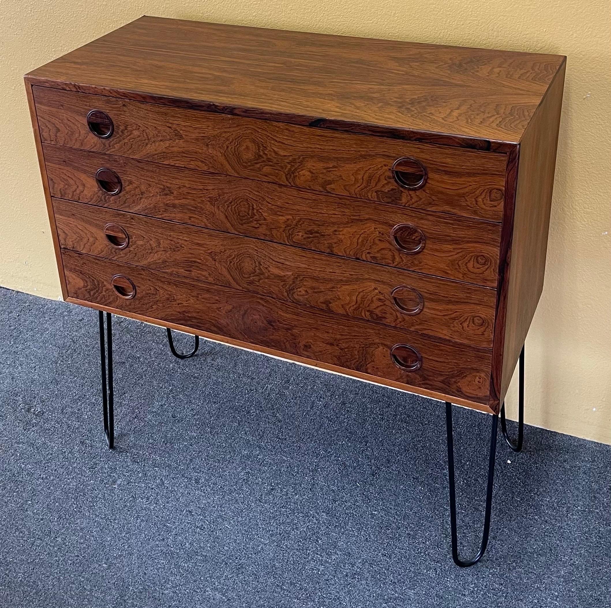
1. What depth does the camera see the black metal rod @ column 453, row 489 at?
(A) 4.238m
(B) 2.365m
B
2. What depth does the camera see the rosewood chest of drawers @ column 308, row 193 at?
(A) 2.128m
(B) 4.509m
A
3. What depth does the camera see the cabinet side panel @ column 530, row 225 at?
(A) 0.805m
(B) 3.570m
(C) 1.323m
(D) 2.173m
D
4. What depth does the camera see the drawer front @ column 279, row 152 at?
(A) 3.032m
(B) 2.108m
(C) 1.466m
B
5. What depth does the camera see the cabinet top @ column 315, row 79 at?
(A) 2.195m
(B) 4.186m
A
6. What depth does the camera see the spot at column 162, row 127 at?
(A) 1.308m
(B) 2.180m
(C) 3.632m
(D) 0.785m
B
